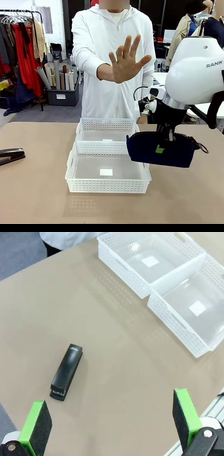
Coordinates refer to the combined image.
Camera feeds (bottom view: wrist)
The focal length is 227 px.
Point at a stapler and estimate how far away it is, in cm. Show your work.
Location: (67, 372)
Edges: (55, 399), (76, 344)
Span in the image = √((76 − 55)² + (399 − 344)²) = 59 px
Real span ≈ 12.2 cm
Depth = focal length × real span ÷ span in the image = 227 × 12.2 ÷ 59 = 46.9 cm
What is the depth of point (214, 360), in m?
0.535
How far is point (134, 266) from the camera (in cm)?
65.6
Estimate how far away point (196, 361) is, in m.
0.530
